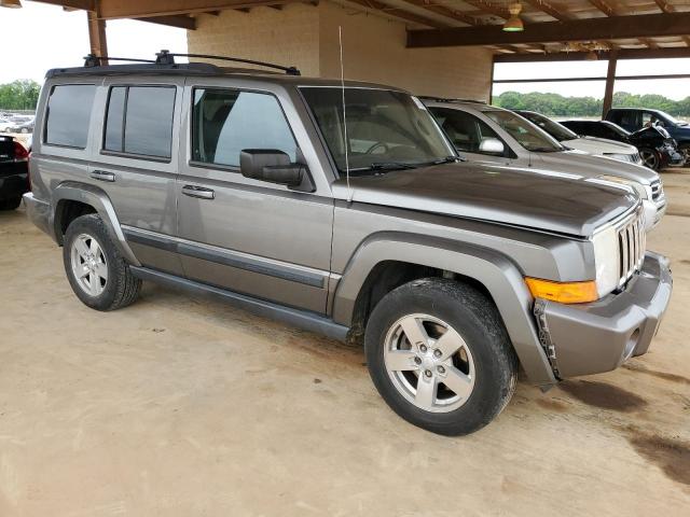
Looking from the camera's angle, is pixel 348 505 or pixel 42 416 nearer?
pixel 348 505

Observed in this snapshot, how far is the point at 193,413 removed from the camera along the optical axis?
309 centimetres

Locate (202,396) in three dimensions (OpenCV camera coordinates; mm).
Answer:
(-808, 784, 3260)

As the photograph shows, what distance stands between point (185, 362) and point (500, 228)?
218 cm

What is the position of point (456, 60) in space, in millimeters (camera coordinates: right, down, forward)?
(3621, -6420, 18703)

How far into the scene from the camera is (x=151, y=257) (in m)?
4.02

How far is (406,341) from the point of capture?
9.93ft

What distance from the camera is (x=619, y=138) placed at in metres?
14.7

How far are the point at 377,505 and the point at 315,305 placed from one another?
3.90 feet

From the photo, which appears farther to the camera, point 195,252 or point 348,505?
point 195,252

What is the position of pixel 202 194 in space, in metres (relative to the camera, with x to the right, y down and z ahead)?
(-0.88, -0.39, 3.53)

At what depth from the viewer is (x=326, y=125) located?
3.22 metres

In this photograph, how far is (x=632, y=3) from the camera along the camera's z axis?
1287cm

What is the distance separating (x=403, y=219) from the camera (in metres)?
2.83

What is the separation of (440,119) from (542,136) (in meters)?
1.55

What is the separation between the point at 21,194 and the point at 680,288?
815 centimetres

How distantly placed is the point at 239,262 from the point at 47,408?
4.27ft

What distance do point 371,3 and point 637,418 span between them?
11888mm

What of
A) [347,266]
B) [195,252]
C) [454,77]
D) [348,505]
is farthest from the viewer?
[454,77]

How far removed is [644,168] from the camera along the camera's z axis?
738 centimetres

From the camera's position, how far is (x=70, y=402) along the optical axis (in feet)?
10.4

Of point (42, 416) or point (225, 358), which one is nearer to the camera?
point (42, 416)

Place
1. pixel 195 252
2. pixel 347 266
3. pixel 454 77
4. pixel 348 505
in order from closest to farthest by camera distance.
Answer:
pixel 348 505 → pixel 347 266 → pixel 195 252 → pixel 454 77
